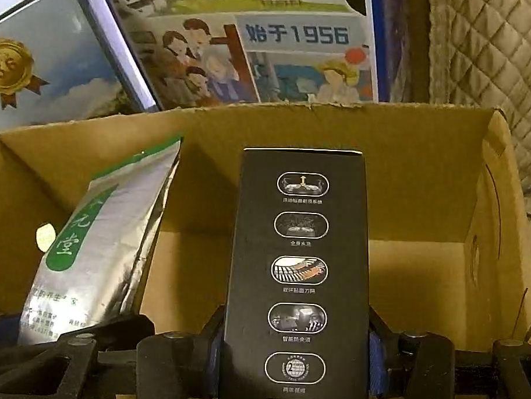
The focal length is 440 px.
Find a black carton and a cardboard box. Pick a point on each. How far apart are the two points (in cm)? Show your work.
Black carton: pixel (293, 356), depth ≈ 11.0 cm
Cardboard box: pixel (41, 53), depth ≈ 25.3 cm
Offset in the image plane ≈ 23.1 cm
Depth offset = 25.3 − 11.0 = 14.3 cm
Distance = √(offset in the image plane² + depth offset²) = √(23.1² + 14.3²) = 27.2 cm
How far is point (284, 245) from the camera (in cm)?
12.2
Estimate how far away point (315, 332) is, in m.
0.113
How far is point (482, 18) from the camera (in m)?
0.372
